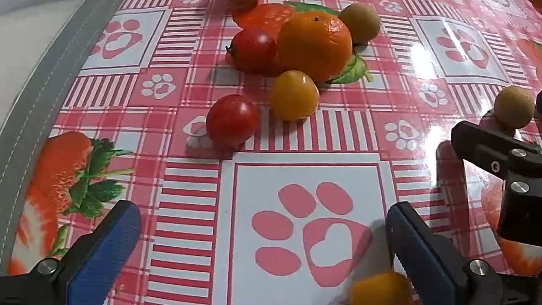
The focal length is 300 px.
The physical width of the yellow tomato at (x=293, y=92) comes out to 2 centimeters.
Ranking the small yellow fruit at (x=362, y=20) and the orange at (x=314, y=44) by depth, the farther comes out as the small yellow fruit.
The tan fruit at (x=515, y=103) sits 12 centimeters from the camera.
